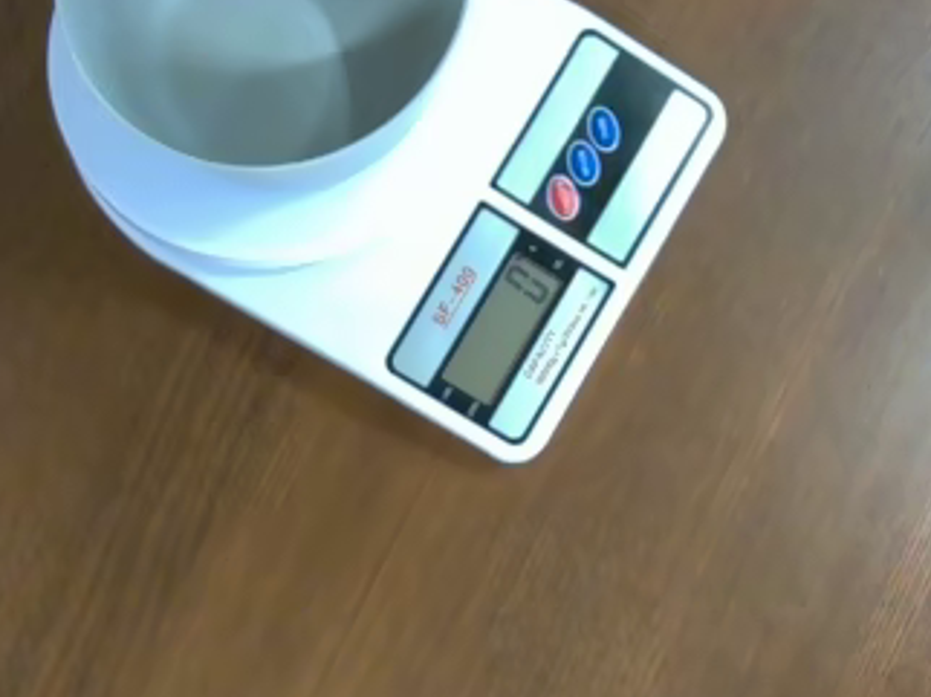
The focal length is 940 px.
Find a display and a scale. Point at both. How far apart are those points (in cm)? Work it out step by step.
Display: at (516, 308), depth ≈ 32.8 cm
Scale: at (443, 267), depth ≈ 32.5 cm
Gap in the image plane ≈ 2.8 cm
Depth gap = 32.8 - 32.5 = 0.3 cm
Distance = √(gap in the image plane² + depth gap²) = √(2.8² + 0.3²) = 2.8 cm
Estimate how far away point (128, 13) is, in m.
0.298
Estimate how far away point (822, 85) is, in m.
0.353
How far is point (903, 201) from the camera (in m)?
0.350
